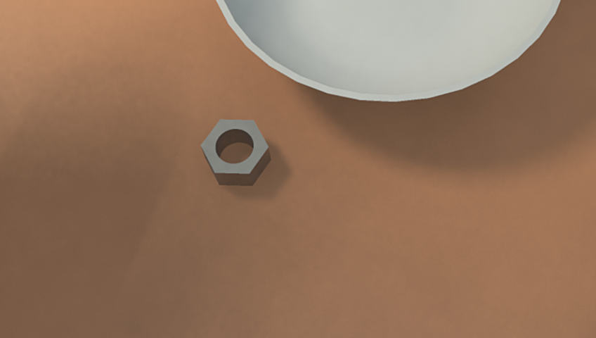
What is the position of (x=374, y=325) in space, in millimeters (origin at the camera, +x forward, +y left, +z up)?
(352, -31, -64)

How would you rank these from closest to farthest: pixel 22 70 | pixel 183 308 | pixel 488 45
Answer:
pixel 183 308 < pixel 488 45 < pixel 22 70

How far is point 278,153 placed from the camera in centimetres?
38.7

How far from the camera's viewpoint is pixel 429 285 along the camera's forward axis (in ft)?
1.17

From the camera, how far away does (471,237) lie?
0.36 meters

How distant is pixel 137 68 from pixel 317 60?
86 millimetres

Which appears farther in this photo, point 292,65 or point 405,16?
point 405,16

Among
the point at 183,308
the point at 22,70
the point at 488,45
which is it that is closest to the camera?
the point at 183,308

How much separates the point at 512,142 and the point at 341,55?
0.285 feet

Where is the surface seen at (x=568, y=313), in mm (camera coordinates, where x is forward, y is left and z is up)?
(350, -109, -58)

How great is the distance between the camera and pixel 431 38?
1.320 ft

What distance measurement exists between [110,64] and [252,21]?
2.91 inches

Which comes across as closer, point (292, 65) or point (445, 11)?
point (292, 65)

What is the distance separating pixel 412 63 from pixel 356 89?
39mm

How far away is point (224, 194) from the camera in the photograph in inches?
14.96

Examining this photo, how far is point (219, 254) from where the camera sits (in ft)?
1.21

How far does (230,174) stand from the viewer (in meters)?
0.37

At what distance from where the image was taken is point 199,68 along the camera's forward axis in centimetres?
40.7

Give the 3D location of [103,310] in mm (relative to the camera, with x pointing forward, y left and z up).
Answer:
(361, 81, -59)

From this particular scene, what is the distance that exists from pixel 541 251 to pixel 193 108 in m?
0.17

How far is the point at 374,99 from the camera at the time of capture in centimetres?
35.2

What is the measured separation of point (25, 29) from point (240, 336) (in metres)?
0.19

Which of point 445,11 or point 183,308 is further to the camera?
point 445,11
